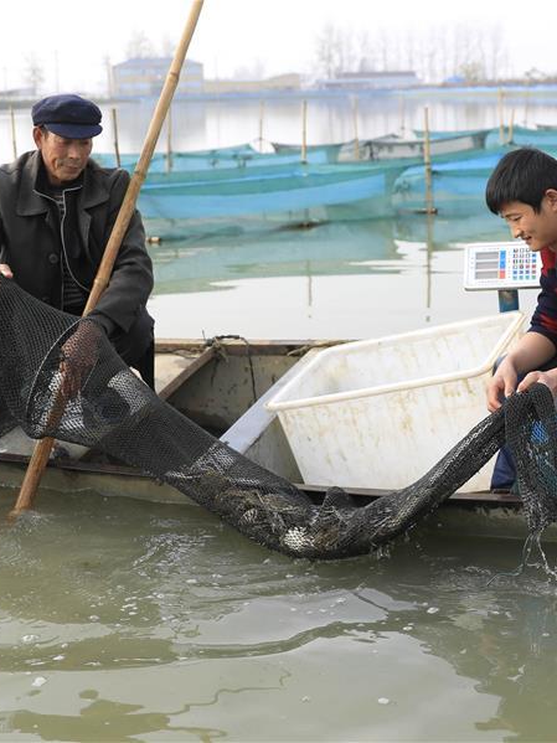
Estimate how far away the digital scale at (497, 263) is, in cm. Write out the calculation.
Opposite edges: (463, 267), (541, 264)
Actual size ≈ 33.7 cm
Size in pixels = √((541 - 463)² + (267 - 264)²) = 78 px
Focal length ≈ 1060 px
Distance from the camera = focal length · actual size / size in pixels = 1060 · 33.7 / 78 = 458.0 cm
